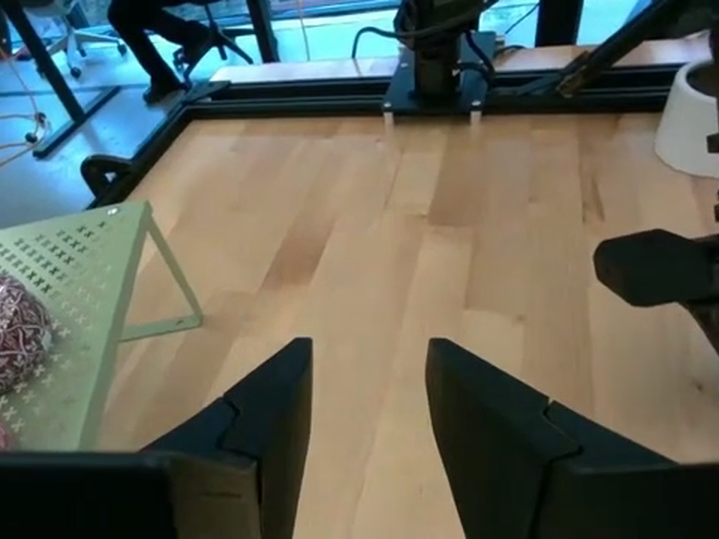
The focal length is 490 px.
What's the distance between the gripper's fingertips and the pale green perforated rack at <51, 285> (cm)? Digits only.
28.0
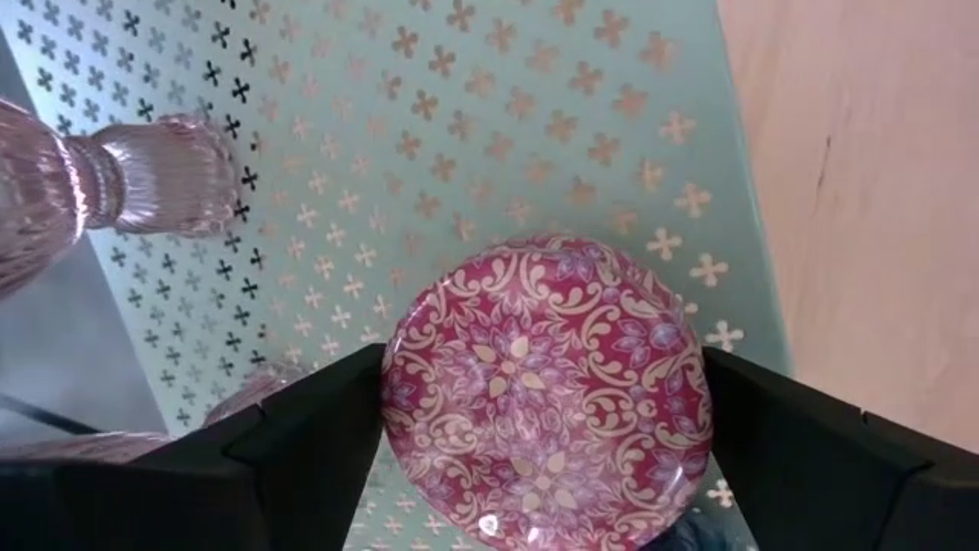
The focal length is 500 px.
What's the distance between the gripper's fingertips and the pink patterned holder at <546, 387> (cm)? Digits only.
2.1
